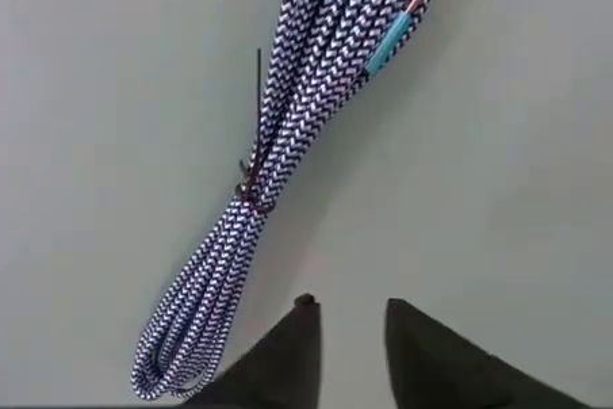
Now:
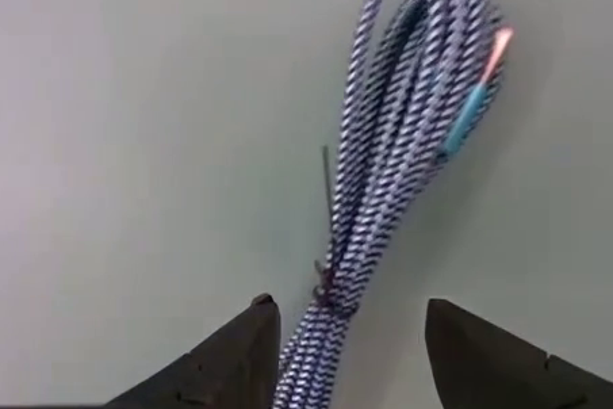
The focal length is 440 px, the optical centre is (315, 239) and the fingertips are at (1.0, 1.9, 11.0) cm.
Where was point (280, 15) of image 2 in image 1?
out of view
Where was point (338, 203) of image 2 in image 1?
[267, 107]
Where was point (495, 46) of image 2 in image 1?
out of view
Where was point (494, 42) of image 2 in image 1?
out of view
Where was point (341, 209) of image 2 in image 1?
[269, 112]
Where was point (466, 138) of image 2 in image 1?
[387, 62]
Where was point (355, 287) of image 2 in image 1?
[274, 185]
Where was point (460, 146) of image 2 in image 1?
[380, 69]
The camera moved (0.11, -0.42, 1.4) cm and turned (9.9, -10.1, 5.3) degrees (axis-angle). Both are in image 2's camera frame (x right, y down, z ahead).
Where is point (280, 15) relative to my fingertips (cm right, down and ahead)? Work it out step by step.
Match in image 1: out of view, so can't triangulate
Depth by eye ≈ 10.6 cm
Right of the camera = (x - centre x) × depth / focal length = (280 - 315) × 10.6 / 440 = -0.8 cm
Down from the camera = (y - centre y) × depth / focal length = (15 - 239) × 10.6 / 440 = -5.4 cm
From the fingertips = (right, down, depth) - fingertips = (-0.8, -5.4, 10.6) - (1.0, 1.9, 11.0) = (-1.8, -7.3, -0.4) cm
Is that point where the fingertips would close? no
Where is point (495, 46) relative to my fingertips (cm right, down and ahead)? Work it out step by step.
Match in image 1: out of view, so can't triangulate
Depth by eye ≈ 10.1 cm
Right of the camera = (x - centre x) × depth / focal length = (495 - 315) × 10.1 / 440 = 4.1 cm
Down from the camera = (y - centre y) × depth / focal length = (46 - 239) × 10.1 / 440 = -4.4 cm
From the fingertips = (right, down, depth) - fingertips = (4.1, -4.4, 10.1) - (1.0, 1.9, 11.0) = (3.1, -6.3, -0.9) cm
Is that point where the fingertips would close? no
